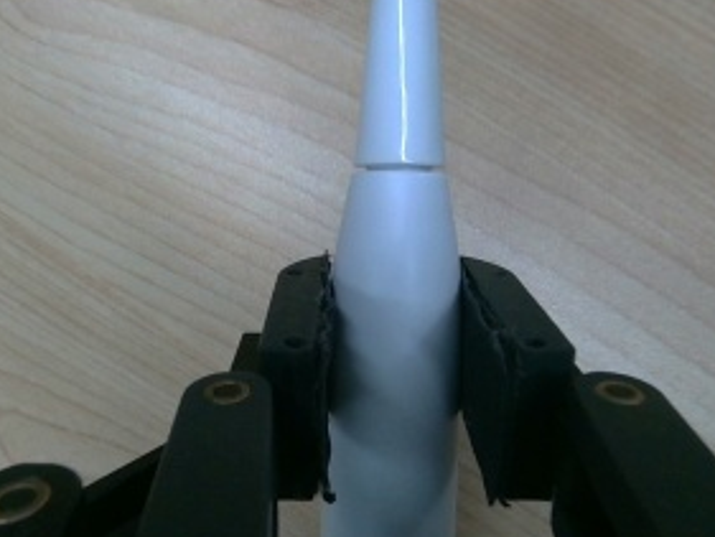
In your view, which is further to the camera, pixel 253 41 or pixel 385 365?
pixel 253 41

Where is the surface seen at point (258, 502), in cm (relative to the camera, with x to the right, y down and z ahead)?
(-0.9, 2.2, 5.2)

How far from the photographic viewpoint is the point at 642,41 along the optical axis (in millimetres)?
140

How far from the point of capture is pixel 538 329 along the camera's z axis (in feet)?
0.255

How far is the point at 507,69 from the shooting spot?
14.2cm

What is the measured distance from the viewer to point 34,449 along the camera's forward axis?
13.8cm

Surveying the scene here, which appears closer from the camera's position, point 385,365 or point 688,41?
point 385,365

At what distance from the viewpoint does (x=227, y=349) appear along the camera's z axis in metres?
0.138

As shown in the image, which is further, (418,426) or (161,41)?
(161,41)

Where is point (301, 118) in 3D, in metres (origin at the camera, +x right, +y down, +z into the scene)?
(-0.015, -0.039, 0.143)

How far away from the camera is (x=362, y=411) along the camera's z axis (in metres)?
0.090

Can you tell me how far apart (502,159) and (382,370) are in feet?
0.244

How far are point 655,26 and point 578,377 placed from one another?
0.111m

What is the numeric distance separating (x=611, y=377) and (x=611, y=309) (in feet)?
0.221

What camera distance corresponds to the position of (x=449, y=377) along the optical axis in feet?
0.302

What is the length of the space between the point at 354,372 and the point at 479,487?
6.0 cm

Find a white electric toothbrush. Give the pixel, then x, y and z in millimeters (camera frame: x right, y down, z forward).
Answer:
(393, 217), at (6, -8, 87)

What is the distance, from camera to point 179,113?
5.71 inches
